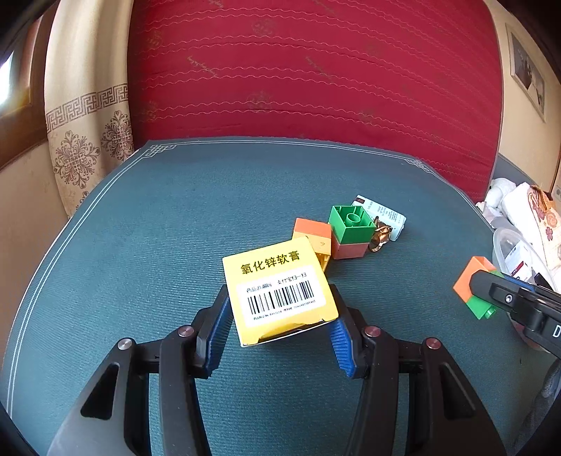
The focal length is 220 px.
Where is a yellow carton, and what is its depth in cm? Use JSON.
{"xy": [277, 291], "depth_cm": 9.0}
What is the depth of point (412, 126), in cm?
54.7
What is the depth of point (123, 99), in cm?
34.7
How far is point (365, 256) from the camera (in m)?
0.199
